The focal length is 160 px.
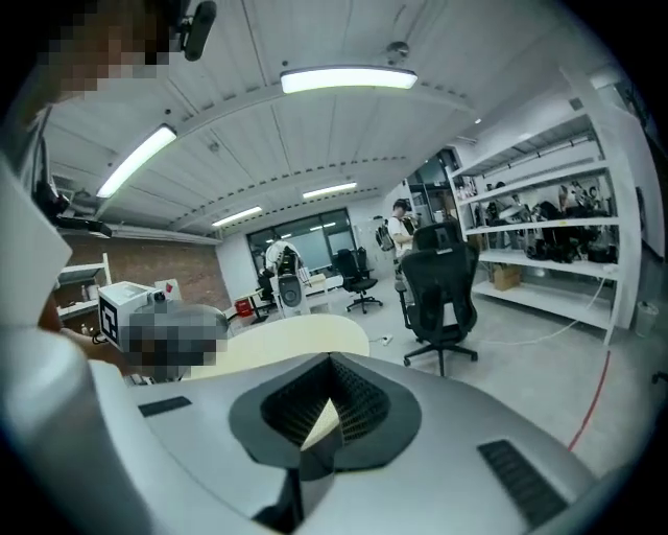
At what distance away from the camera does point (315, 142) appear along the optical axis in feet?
7.085

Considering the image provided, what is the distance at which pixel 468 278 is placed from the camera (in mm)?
872

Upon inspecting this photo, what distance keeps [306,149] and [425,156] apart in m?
2.593

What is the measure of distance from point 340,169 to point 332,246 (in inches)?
94.38

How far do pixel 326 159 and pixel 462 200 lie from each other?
2.527 m

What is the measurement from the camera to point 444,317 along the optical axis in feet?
3.068

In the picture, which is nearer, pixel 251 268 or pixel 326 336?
pixel 326 336

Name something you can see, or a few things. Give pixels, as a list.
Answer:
- table (282, 340)

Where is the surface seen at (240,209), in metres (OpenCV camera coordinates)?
(-2.397, -1.770, 3.803)

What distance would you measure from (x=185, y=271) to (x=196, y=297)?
2.452 feet

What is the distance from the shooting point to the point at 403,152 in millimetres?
2923

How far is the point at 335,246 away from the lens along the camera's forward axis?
5.108 m

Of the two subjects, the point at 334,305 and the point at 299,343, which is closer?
the point at 299,343

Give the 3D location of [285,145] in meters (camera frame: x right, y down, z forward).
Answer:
(-0.683, -2.021, 2.038)

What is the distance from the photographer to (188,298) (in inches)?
124.57

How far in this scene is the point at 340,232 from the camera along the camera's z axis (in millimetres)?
5093

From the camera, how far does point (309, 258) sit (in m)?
5.088
